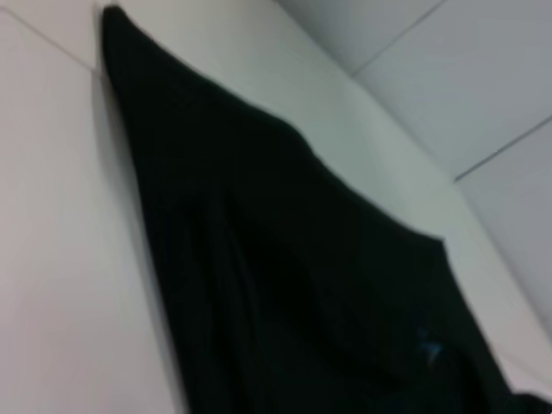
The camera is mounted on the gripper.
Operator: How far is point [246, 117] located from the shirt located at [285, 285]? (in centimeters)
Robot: I'd say 17.1 centimeters.
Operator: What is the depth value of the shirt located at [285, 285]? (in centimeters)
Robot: I'd estimate 33.6 centimeters.
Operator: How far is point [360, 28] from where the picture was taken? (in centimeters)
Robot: 96.3 centimeters or so.
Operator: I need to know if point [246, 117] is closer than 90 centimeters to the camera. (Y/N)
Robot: Y
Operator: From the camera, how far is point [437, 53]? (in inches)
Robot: I'd say 39.4 inches.
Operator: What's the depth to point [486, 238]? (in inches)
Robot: 41.3 inches from the camera.
